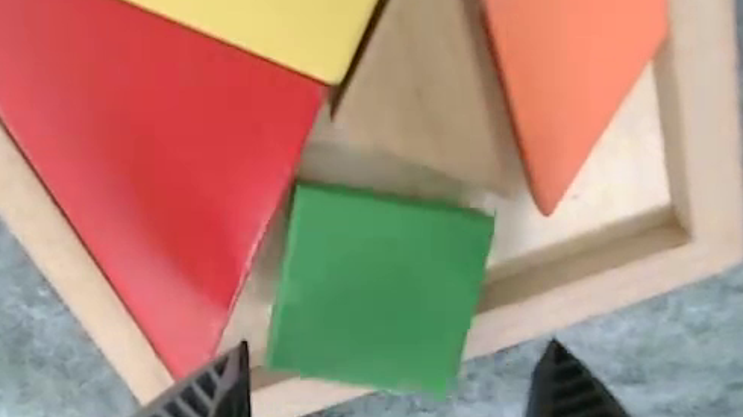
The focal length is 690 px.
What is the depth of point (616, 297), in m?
0.131
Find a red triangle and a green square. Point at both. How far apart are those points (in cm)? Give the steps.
Red triangle: pixel (126, 131), depth ~ 10.8 cm
Green square: pixel (376, 288), depth ~ 11.8 cm
Gap in the image plane ~ 4.7 cm
Depth gap = 11.8 - 10.8 = 1.0 cm
Distance = sqrt(gap in the image plane**2 + depth gap**2) = sqrt(4.7**2 + 1.0**2) = 4.8 cm
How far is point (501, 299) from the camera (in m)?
0.131
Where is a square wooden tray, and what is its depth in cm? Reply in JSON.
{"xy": [702, 100], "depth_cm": 11.2}
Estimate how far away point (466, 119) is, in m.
0.110
